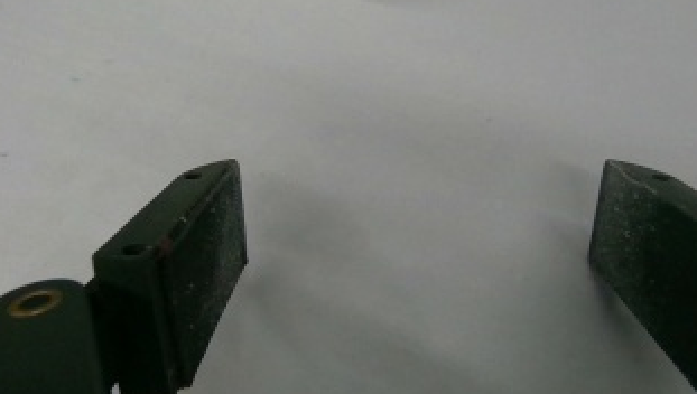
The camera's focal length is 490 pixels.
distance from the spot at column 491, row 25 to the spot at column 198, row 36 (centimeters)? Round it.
My estimate is 8 cm.
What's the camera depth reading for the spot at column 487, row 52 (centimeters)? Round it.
Roughly 13 cm.
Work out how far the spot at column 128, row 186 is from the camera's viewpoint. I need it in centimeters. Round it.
It's roughly 12 cm from the lens.
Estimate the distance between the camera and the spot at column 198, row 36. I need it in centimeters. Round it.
Depth: 14 cm.
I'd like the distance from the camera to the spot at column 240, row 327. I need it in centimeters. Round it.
11 cm or so.
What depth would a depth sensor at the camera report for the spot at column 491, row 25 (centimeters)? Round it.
It's 13 cm away.
